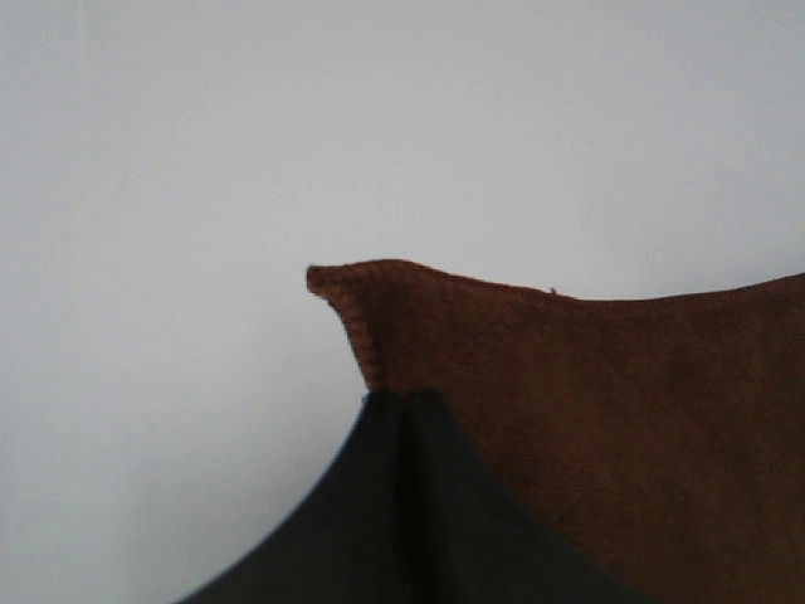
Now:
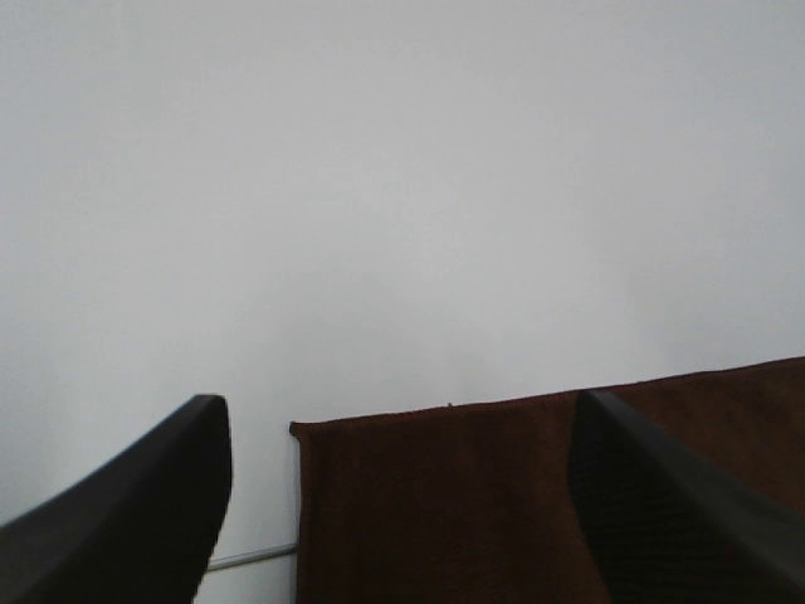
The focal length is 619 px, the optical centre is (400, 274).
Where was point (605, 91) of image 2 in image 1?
[589, 85]
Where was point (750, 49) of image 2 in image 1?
[732, 36]
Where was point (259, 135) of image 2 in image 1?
[229, 154]
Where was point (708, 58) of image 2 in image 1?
[691, 47]
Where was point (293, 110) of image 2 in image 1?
[264, 128]
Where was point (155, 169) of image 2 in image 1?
[118, 196]
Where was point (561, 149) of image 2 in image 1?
[550, 143]
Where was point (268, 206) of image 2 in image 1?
[241, 223]
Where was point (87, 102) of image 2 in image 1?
[46, 138]
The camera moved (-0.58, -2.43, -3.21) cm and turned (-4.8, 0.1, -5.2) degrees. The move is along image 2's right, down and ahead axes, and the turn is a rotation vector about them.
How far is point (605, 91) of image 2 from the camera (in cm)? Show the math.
In image 1: (589, 85)
Lens distortion: small
With the camera's turn undone = (589, 85) rotated by (4.8, -0.1, 5.2) degrees = (612, 46)
Disparity in y = 46 - 91 = -45 px
Pixels from centre = 46 - 274 = -228 px
Depth = (focal length * move down - pixels from centre * move ahead) / disparity = (619 * (-2.43) - (-228) * (-3.21)) / (-45) = (-1504.17 - 731.88) / (-45) = -2236.05 / (-45) = 49.7 cm
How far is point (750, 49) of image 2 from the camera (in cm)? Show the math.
In image 1: (732, 36)
Lens distortion: small
With the camera's turn undone = (732, 36) rotated by (4.8, -0.1, 5.2) degrees = (765, 7)
Disparity in y = 7 - 49 = -42 px
Pixels from centre = 7 - 274 = -267 px
Depth = (focal length * move down - pixels from centre * move ahead) / disparity = (619 * (-2.43) - (-267) * (-3.21)) / (-42) = (-1504.17 - 857.07) / (-42) = -2361.24 / (-42) = 56.2 cm
